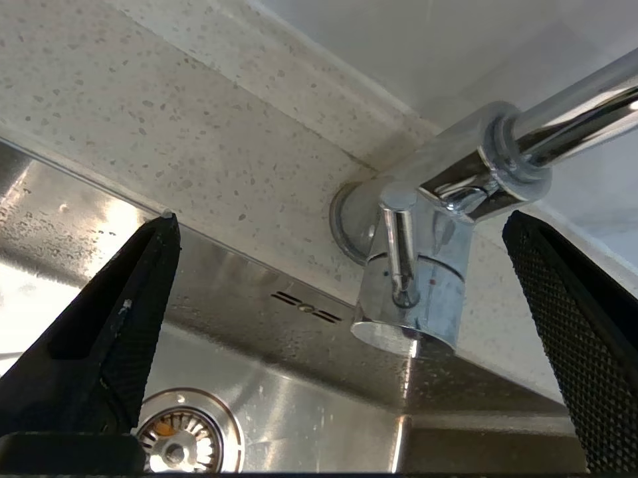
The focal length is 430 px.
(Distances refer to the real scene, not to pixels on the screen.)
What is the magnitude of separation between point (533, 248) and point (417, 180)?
0.321 feet

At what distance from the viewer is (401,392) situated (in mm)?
426

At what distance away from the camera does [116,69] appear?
0.223m

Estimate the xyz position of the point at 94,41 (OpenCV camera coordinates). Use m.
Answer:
(-0.116, -0.103, 0.221)

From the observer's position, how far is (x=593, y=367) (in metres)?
0.082

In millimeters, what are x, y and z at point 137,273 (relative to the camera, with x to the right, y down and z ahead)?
(-38, 7, 90)

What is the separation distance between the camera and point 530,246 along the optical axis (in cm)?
10.4

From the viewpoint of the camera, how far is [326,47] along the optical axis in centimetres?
23.3

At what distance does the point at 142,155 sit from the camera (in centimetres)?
21.9

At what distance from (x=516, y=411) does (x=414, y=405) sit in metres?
0.107

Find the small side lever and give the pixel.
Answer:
(399,256)

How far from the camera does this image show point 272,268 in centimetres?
24.2

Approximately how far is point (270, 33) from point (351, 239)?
0.399 ft

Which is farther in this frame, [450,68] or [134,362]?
[450,68]

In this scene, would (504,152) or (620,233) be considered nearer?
(504,152)

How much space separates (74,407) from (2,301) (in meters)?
0.368

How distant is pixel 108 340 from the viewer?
7.5cm

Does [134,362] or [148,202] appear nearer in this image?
[134,362]
